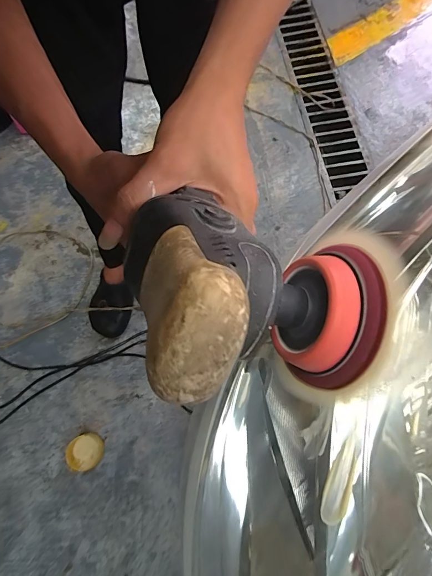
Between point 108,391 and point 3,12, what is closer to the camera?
point 3,12

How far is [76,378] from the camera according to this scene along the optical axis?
1.059m

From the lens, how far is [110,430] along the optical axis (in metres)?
0.946

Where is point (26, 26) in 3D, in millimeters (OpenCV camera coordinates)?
(-178, -246, 323)

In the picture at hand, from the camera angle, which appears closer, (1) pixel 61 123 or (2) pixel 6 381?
(1) pixel 61 123

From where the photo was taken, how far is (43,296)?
1051 millimetres

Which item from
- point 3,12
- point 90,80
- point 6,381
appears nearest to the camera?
point 3,12

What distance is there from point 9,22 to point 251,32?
0.230m

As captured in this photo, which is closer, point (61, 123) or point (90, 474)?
point (61, 123)

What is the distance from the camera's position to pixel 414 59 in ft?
4.523

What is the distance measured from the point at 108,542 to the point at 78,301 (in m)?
0.628

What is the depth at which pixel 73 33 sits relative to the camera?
0.477 meters

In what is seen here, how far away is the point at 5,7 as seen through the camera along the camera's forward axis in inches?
12.07

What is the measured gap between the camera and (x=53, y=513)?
88.7cm

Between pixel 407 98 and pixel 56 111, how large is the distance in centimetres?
148.6

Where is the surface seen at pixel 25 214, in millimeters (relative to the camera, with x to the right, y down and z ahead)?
(-616, -238, 1131)

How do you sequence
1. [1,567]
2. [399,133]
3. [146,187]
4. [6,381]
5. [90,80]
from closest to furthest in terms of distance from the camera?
[146,187], [90,80], [1,567], [6,381], [399,133]

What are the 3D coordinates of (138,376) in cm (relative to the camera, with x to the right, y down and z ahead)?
(-21.9, 24.7, 99.3)

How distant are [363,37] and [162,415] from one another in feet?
5.457

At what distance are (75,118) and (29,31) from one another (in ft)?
0.294

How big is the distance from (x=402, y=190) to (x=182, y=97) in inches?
8.09

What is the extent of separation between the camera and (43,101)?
314 millimetres

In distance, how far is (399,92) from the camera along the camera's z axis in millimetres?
1353
